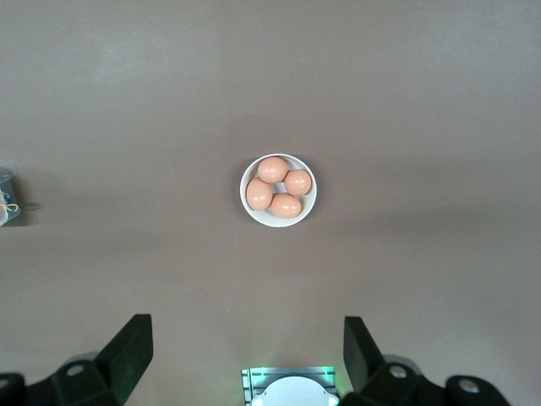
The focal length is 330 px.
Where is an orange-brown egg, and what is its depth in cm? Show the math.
Position in the image: (286, 205)
Opposite edges: (270, 205), (300, 205)
Span in the image = 300 − 270 = 30 px
Actual span ≈ 4.7 cm
Distance from the camera = focal length × actual span ÷ span in the image = 330 × 4.7 ÷ 30 = 51.7 cm
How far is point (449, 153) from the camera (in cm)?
52.8
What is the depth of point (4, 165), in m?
0.561
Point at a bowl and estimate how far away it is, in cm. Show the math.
Position in the image: (265, 217)
Opposite edges: (240, 190), (316, 190)
Span in the image = 316 − 240 = 76 px
Actual span ≈ 12.0 cm
Distance from the camera = focal length × actual span ÷ span in the image = 330 × 12.0 ÷ 76 = 52.1 cm
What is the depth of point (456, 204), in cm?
55.5
